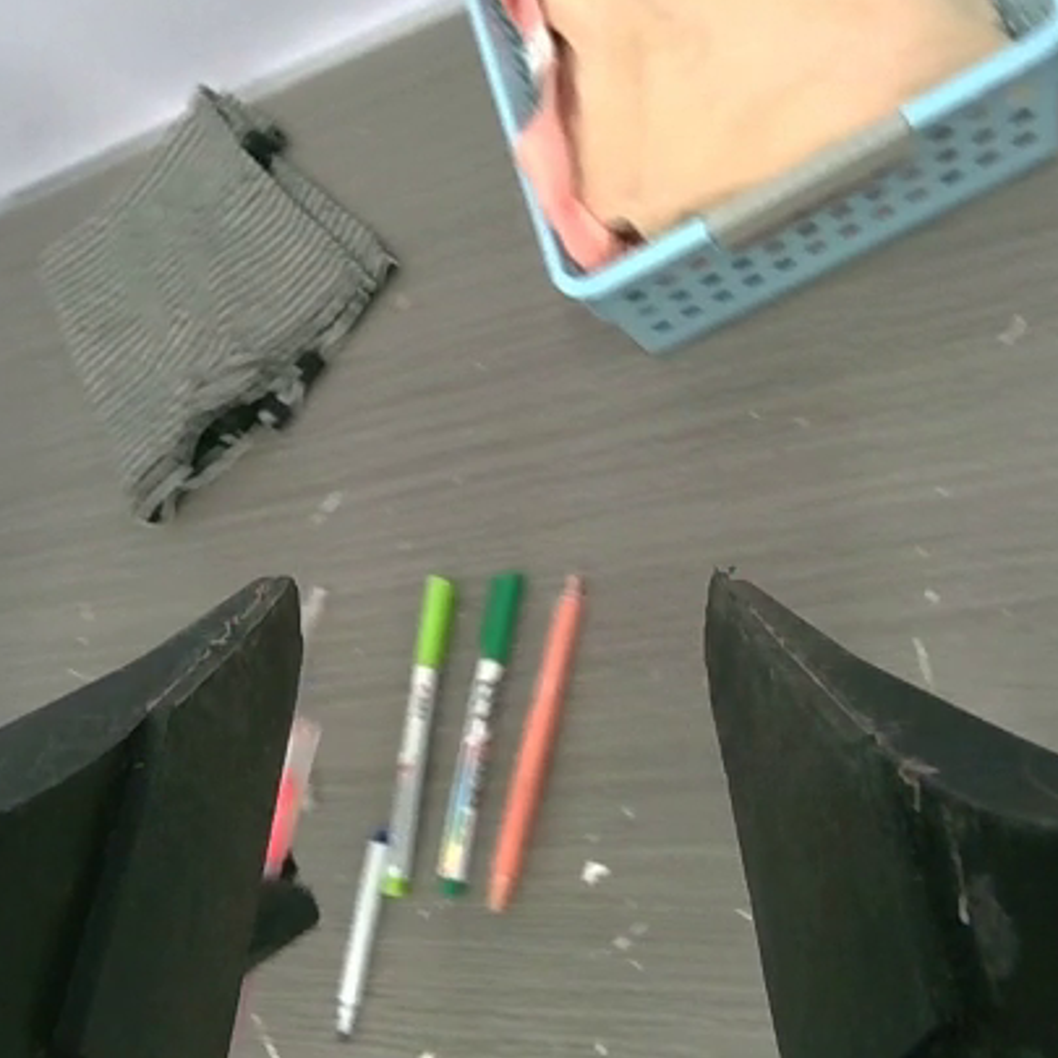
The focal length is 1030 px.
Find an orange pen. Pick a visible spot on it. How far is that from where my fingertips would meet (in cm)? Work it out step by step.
Where the fingertips would meet: at (493, 595), depth ≈ 14.9 cm
Orange pen: at (565, 623), depth ≈ 44.8 cm
Forward = object depth - fingertip depth = 44.8 - 14.9 = 29.9 cm
Right of the fingertips ≈ 2.7 cm
Down from the fingertips ≈ 4.8 cm
Straight-line distance = √(forward² + right² + down²) = √(29.9² + 2.7² + 4.8²) = 30.4 cm
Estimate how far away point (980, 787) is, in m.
0.072
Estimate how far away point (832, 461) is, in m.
0.421
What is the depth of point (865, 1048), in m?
0.084
